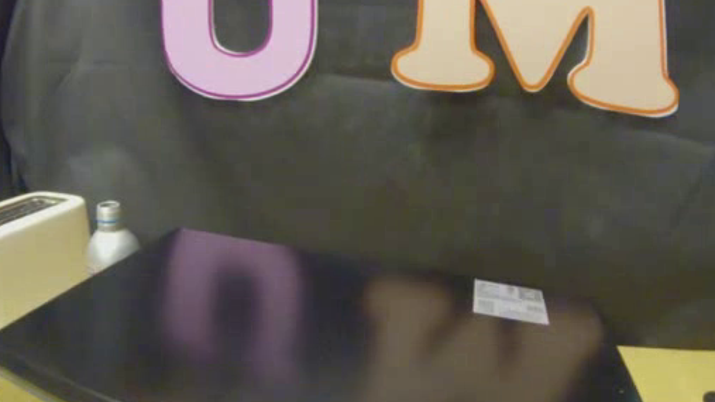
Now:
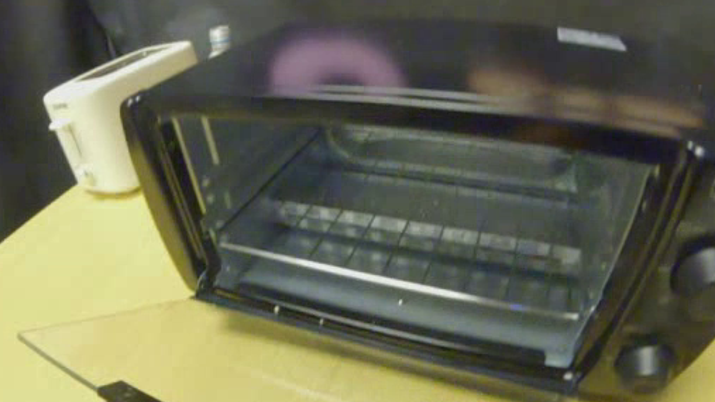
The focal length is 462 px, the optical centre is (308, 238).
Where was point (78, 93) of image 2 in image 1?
out of view
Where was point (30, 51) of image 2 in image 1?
out of view
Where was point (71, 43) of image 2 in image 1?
out of view
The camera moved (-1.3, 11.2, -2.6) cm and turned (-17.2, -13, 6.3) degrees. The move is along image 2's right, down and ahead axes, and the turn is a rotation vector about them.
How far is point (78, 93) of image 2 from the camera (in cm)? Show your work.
In image 1: out of view, so can't triangulate
Depth: about 45.6 cm
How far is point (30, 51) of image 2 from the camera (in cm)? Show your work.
In image 1: out of view, so can't triangulate
Depth: about 62.4 cm
